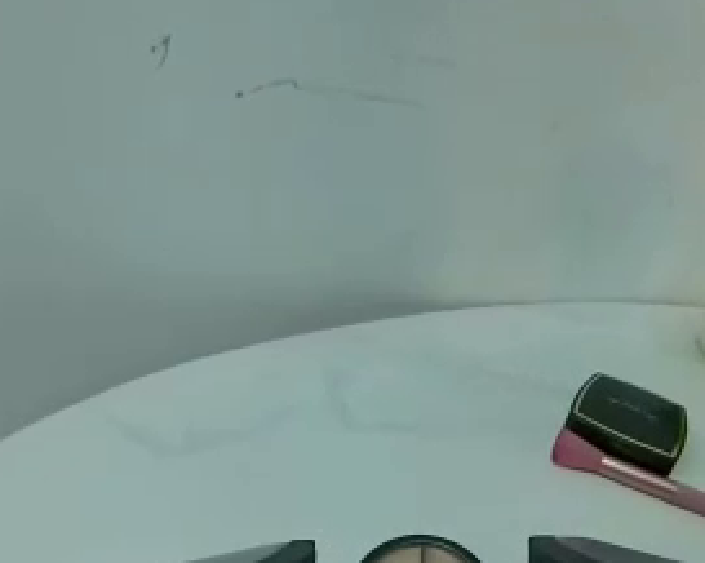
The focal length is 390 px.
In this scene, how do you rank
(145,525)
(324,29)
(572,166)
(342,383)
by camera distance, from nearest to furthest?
(145,525) < (342,383) < (324,29) < (572,166)

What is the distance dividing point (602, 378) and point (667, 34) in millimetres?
365

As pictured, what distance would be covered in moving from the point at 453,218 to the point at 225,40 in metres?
0.220

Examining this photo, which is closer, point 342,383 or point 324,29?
point 342,383

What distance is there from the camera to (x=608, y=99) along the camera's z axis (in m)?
0.311

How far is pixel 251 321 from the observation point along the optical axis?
32.4 cm

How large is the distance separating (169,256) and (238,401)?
0.142 meters

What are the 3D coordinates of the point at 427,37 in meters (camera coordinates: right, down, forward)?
(0.051, -0.189, 0.280)

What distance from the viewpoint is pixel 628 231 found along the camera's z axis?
1.172 feet

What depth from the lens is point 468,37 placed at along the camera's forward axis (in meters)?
0.283

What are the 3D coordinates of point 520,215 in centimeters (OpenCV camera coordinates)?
(15.0, -6.4, 33.6)

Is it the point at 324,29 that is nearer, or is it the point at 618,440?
the point at 618,440

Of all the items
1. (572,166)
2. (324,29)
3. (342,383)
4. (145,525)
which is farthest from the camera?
(572,166)

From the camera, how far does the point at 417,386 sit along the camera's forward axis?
23.2 centimetres

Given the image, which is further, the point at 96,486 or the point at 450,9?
the point at 450,9

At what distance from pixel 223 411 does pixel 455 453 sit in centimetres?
13.0

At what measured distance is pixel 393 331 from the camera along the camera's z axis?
0.301 meters

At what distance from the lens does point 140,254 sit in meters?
0.295

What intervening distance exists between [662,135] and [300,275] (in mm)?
388

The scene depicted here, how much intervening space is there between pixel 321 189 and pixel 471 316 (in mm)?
165

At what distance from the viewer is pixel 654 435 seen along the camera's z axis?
0.152 m

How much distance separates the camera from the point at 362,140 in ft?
0.979

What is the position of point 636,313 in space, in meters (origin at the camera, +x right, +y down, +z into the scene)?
(0.302, 0.025, 0.350)
